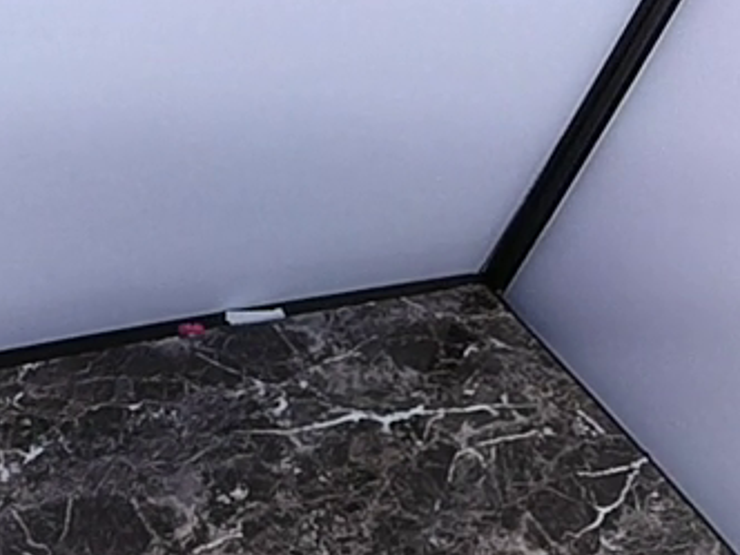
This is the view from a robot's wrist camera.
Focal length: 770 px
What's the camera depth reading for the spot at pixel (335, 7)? approximately 58.5 cm
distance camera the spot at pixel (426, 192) approximately 81.9 cm
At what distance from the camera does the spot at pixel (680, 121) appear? approximately 80.4 cm
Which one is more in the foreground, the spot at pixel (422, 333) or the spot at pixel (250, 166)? the spot at pixel (250, 166)
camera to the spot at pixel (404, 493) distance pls approximately 61.7 cm
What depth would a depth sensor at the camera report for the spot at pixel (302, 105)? approximately 63.6 cm
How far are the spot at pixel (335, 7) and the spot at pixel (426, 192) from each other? approximately 27.9 cm
